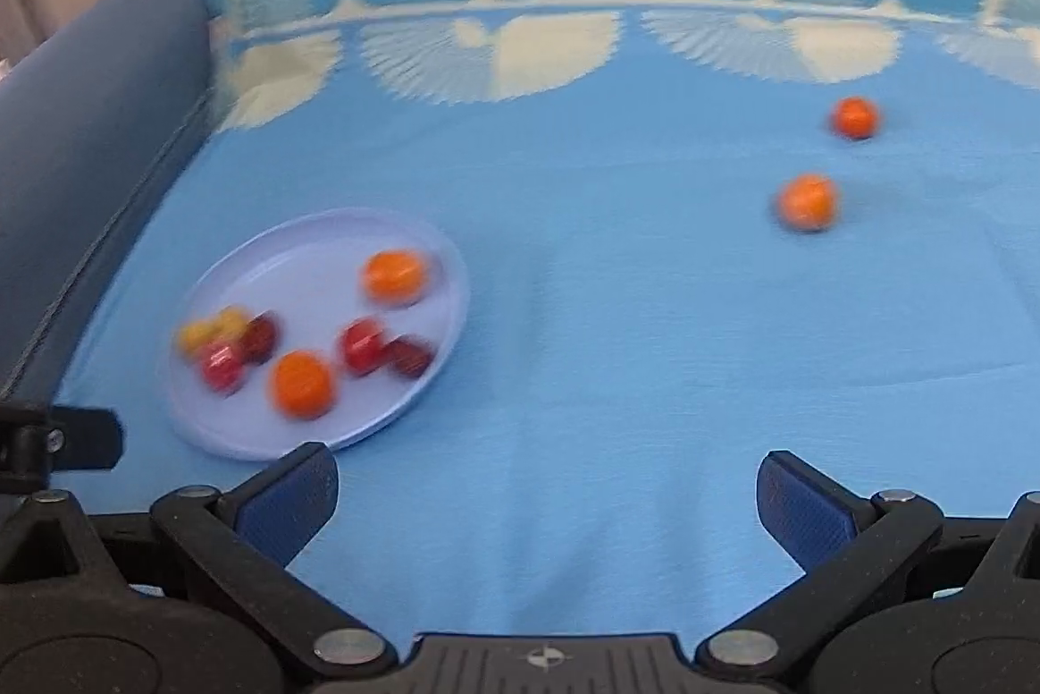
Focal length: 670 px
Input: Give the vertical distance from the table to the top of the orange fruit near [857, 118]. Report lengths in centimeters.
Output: 2.3
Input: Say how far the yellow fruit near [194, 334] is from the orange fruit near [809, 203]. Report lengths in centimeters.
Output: 40.6
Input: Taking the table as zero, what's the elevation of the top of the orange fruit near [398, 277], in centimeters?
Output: 2.9
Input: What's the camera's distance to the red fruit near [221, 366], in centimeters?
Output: 36.3
